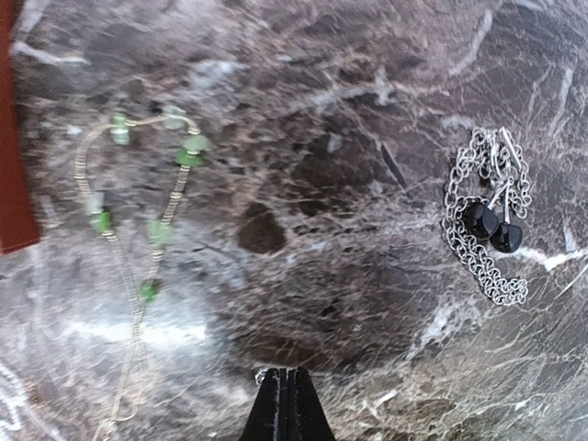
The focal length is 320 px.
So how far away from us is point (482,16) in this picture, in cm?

9.2 centimetres

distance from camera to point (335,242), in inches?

4.1 inches

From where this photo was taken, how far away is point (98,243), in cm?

10.1 centimetres

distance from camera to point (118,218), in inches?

3.9 inches

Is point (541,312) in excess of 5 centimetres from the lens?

yep

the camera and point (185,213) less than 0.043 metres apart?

nope

